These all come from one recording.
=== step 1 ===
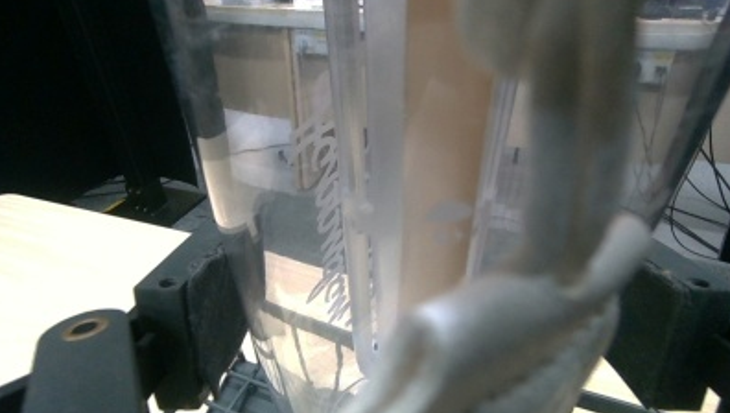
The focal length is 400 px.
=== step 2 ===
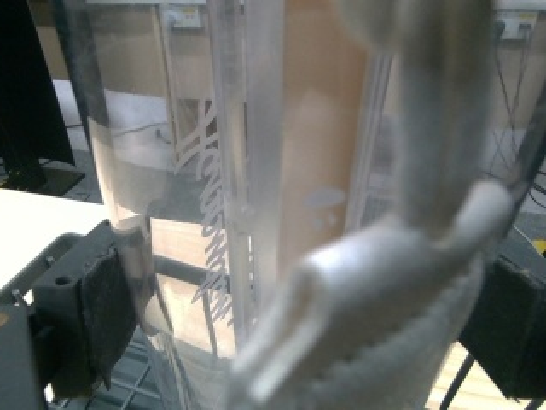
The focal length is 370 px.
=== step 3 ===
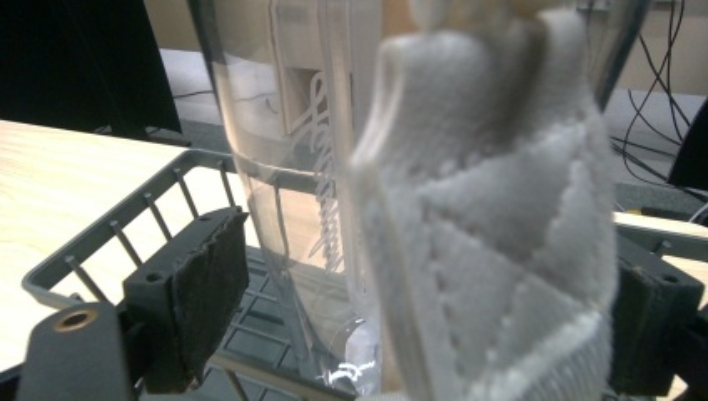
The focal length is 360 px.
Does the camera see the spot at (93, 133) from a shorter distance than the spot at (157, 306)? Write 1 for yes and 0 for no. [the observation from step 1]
0
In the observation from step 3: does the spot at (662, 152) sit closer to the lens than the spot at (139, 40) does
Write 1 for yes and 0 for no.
0
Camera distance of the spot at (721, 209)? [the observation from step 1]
about 156 cm
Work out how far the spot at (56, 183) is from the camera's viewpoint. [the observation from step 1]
about 121 cm
